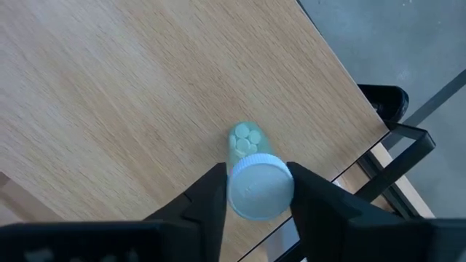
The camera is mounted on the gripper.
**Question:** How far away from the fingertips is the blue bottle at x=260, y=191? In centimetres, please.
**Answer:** 2.1 cm.

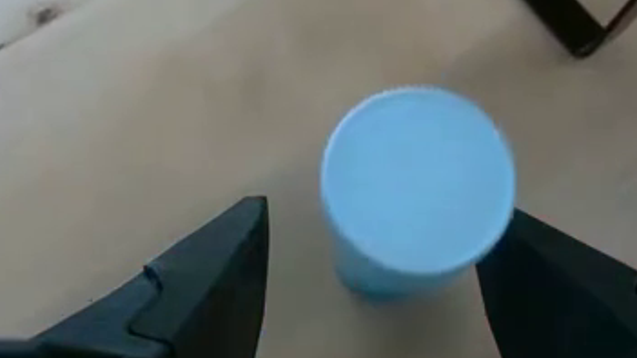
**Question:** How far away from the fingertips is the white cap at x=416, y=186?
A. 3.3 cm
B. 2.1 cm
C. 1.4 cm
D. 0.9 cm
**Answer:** A

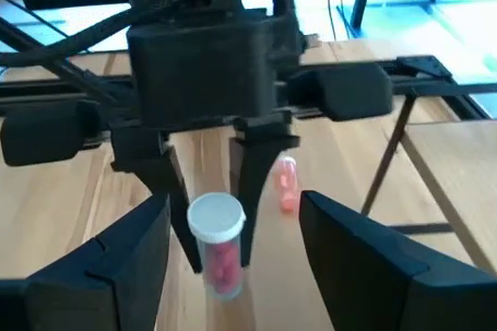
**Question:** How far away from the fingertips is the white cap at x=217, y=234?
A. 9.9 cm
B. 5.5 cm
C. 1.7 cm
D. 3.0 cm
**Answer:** B

